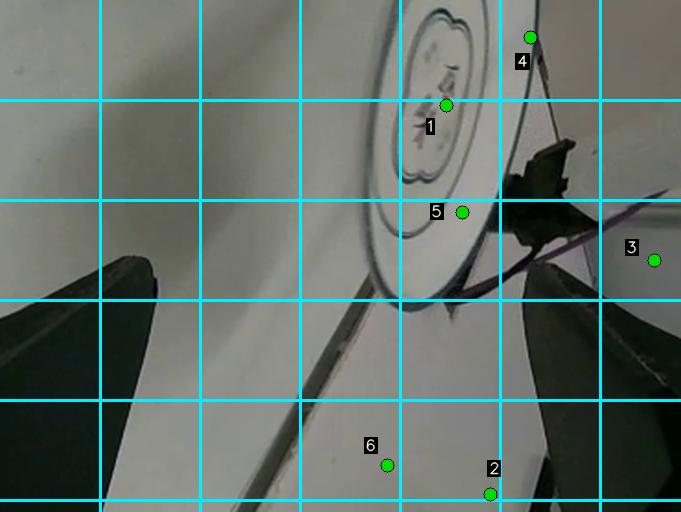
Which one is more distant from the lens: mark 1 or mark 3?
mark 3

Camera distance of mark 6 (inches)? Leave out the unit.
25.7

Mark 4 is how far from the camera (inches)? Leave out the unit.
13.7

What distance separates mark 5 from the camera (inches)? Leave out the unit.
13.5

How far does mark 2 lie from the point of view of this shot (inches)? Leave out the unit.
33.7

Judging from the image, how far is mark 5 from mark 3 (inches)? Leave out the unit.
35.0

